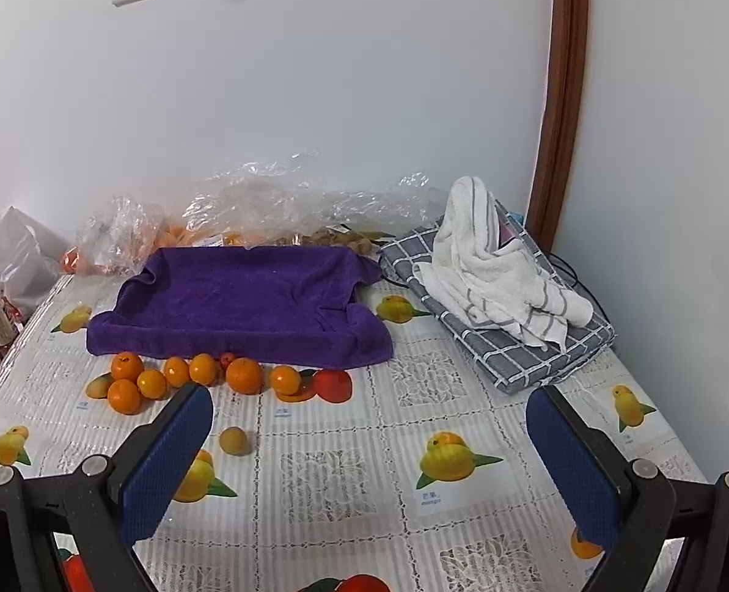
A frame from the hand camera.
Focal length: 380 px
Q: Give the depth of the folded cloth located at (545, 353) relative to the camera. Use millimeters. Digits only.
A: 418
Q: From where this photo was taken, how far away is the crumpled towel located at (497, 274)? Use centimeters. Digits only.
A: 45.3
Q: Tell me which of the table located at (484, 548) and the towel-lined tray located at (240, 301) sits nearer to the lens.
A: table
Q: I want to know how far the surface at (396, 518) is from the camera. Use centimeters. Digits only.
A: 27.8
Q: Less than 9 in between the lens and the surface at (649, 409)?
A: No.
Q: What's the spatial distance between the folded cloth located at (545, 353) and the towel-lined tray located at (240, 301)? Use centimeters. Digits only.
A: 41.3
